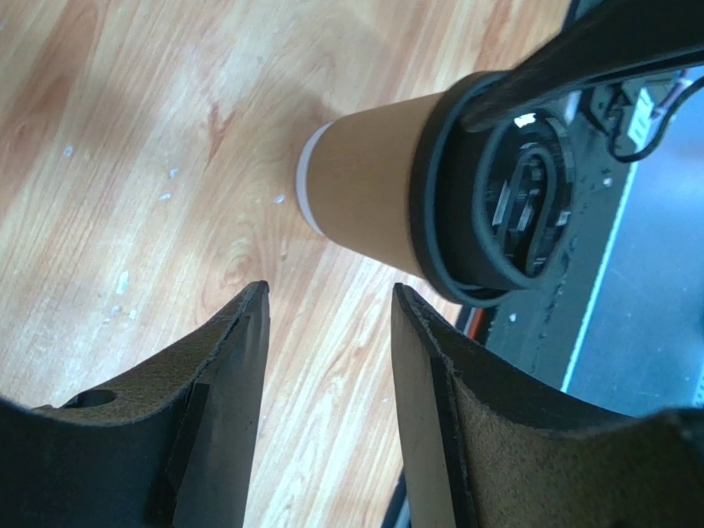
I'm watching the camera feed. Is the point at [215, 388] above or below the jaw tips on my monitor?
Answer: Below
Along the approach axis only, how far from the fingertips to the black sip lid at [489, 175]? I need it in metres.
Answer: Roughly 0.041 m
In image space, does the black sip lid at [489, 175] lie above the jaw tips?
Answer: Yes
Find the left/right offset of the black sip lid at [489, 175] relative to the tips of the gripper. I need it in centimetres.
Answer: Right by 4.9 cm
